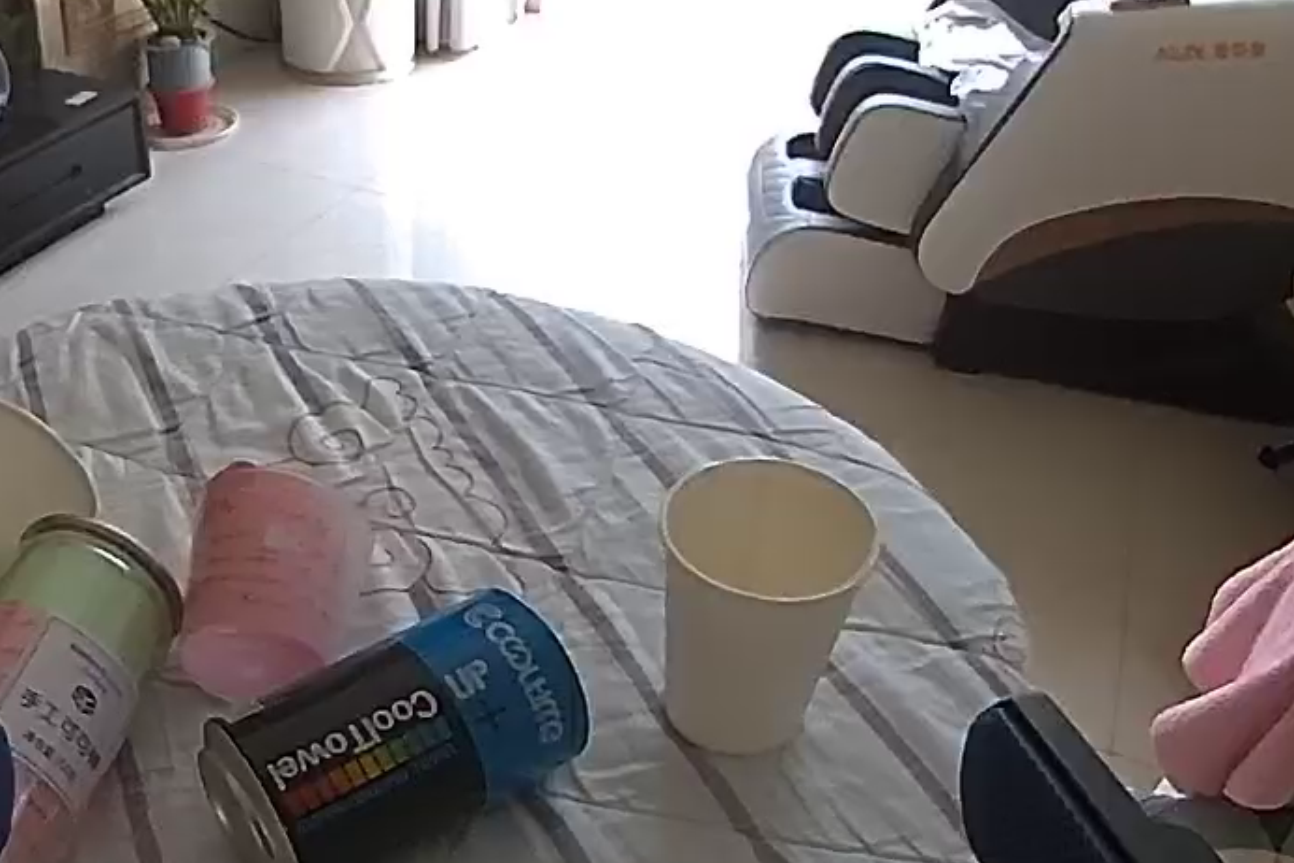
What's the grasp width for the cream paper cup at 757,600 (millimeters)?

60 mm

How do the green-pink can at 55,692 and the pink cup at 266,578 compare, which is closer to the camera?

the green-pink can

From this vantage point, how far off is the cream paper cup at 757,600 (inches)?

13.2 in

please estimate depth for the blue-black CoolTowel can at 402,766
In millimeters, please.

323 mm

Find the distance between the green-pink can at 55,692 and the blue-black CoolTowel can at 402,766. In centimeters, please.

11.0 cm

